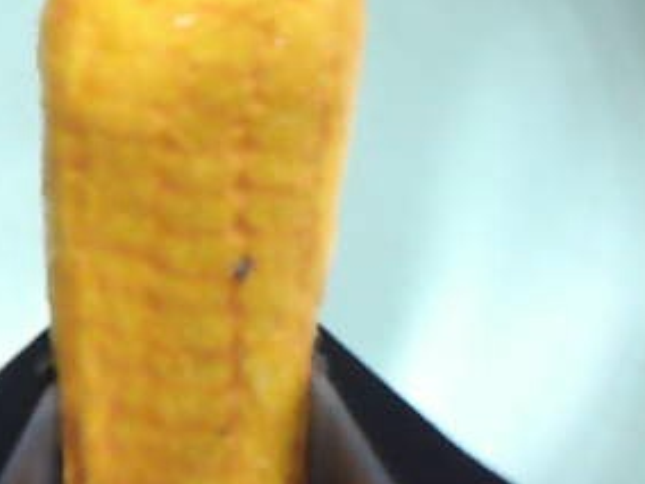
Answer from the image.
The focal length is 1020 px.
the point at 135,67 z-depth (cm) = 9.1
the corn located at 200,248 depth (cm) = 9.7
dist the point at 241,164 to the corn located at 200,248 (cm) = 0.9
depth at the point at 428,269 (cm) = 19.9
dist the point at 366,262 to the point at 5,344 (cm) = 6.9
